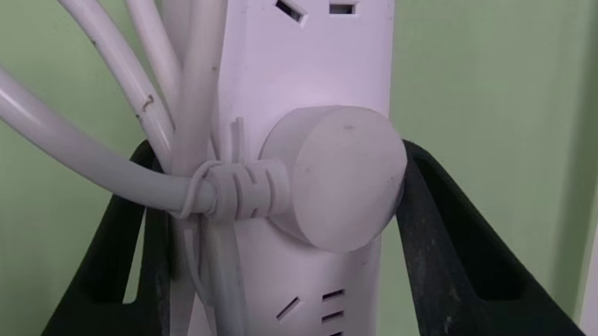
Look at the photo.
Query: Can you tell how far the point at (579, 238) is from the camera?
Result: Its depth is about 21.2 centimeters.
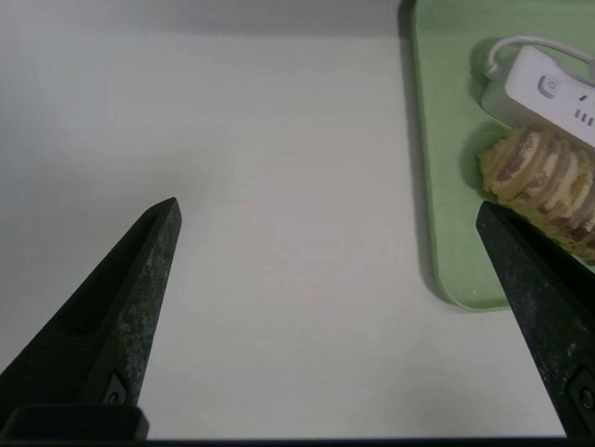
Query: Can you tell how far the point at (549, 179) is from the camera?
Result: Its depth is about 28.6 centimeters.
